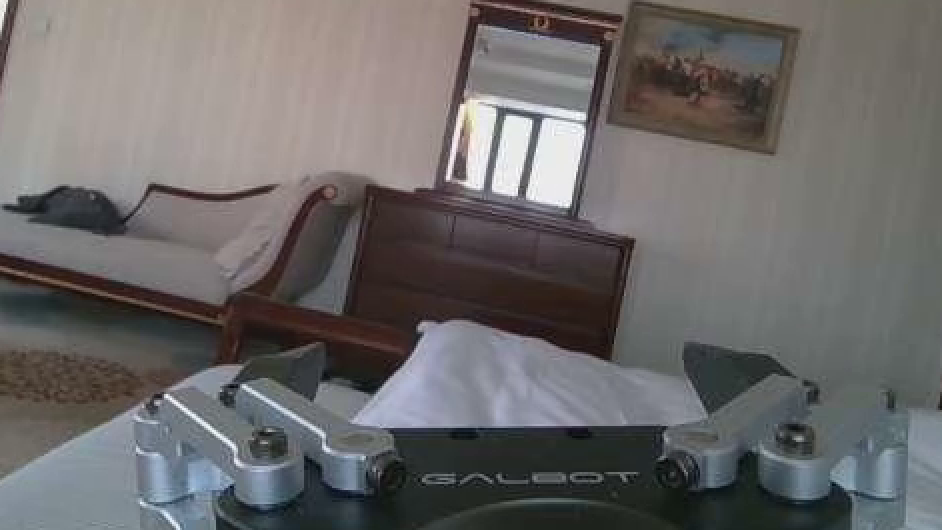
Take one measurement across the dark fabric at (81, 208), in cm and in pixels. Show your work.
Physical size ≈ 47.9 cm
Opposite edges: (16, 198), (121, 215)
Apparent size = √((121 - 16)² + (215 - 198)²) = 106 px
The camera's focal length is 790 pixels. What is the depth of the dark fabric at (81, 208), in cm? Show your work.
Distance = focal length × physical size / apparent size = 790 × 47.9 / 106 = 357.0 cm
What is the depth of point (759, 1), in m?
3.639
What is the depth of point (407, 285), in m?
3.295
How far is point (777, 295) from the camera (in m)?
3.588
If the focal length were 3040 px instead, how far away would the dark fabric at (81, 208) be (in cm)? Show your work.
Distance = focal length × physical size / apparent size = 3040 × 47.9 / 106 = 1373.7 cm
